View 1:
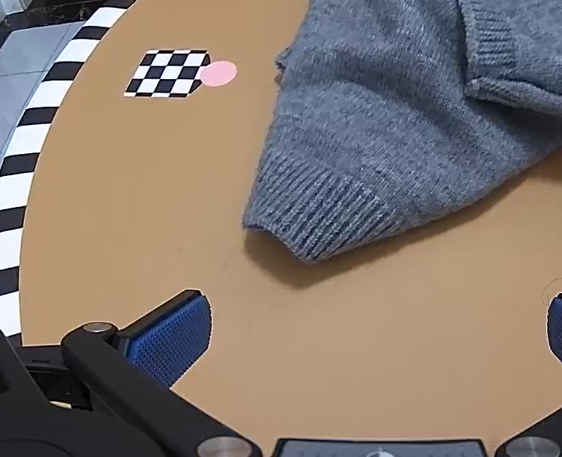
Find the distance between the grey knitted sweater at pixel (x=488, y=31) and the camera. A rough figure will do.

Its depth is about 29 centimeters.

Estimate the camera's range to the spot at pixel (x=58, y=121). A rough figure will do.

Somewhere near 37 centimeters.

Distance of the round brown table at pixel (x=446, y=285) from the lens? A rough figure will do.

The camera is 28 centimeters from the round brown table at pixel (x=446, y=285).

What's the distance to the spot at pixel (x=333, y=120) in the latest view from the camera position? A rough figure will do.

I'd say 31 centimeters.

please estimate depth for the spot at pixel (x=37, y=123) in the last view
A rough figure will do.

Depth: 37 centimeters.

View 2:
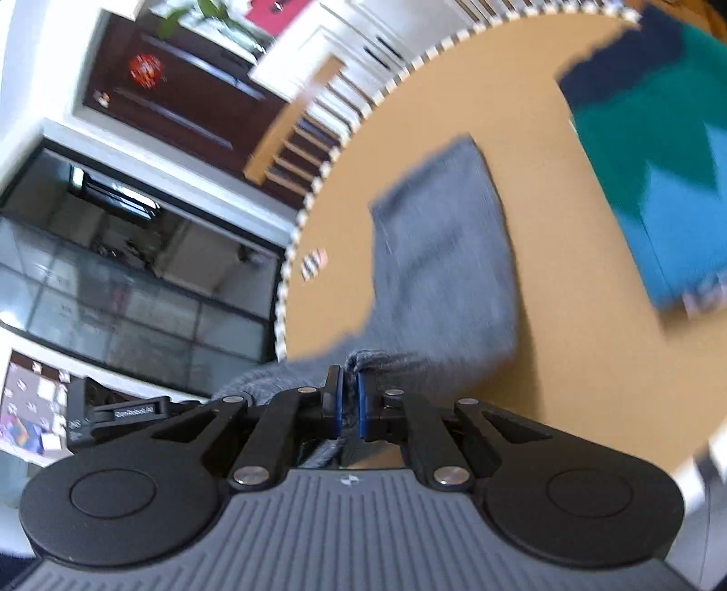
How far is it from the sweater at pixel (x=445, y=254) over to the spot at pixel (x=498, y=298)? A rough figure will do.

My estimate is 10 centimeters.

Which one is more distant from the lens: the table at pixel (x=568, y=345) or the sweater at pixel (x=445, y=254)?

The more distant is the sweater.

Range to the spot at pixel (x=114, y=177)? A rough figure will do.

Maybe 181 centimeters.

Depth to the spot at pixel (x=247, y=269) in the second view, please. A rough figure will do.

I'd estimate 297 centimeters.

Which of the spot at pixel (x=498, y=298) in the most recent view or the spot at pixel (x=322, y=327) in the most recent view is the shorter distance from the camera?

The spot at pixel (x=498, y=298) in the most recent view.

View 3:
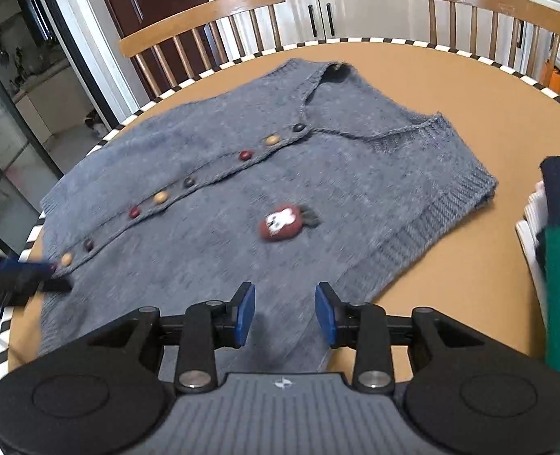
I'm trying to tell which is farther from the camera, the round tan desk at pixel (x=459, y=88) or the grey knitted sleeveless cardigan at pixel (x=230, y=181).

I'd go with the round tan desk.

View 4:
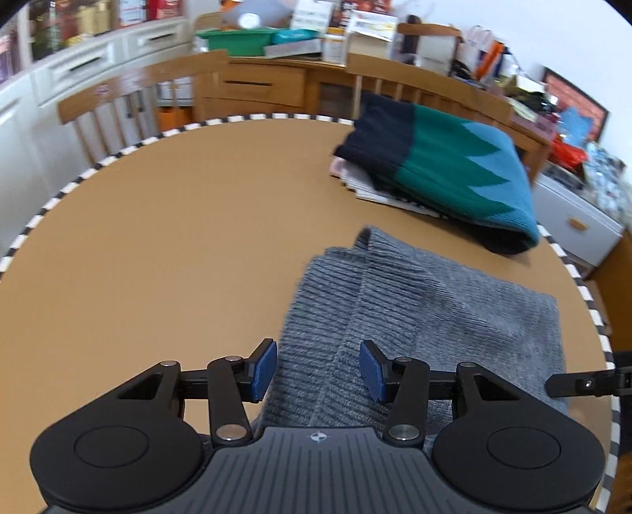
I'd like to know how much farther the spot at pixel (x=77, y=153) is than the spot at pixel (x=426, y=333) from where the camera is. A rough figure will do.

Roughly 52 centimeters.

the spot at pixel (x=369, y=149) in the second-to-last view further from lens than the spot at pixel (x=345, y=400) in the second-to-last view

Yes.

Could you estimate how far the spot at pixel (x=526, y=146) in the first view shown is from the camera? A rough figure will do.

The depth is 29 centimeters.

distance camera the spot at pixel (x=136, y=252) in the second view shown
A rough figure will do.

308 centimeters, roughly.

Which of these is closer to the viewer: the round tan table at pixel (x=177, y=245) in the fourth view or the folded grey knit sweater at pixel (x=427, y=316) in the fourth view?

Closer: the folded grey knit sweater

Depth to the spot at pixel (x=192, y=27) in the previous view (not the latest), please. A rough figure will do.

67 centimeters or so.

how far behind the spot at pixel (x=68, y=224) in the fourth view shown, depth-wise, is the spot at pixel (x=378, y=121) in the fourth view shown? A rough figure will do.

The spot at pixel (x=378, y=121) in the fourth view shown sits 9 centimeters further back.

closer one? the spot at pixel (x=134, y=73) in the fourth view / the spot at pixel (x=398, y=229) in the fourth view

The spot at pixel (x=398, y=229) in the fourth view is nearer the lens.

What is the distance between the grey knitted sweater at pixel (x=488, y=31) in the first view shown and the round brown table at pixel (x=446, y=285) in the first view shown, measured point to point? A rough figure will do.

About 16 centimeters.

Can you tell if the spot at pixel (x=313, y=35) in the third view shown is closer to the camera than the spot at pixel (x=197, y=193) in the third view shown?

No.

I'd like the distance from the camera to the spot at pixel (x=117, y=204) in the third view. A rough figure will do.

It's roughly 28 centimeters from the lens.

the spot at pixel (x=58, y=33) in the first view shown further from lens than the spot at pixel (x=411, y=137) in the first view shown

Yes.

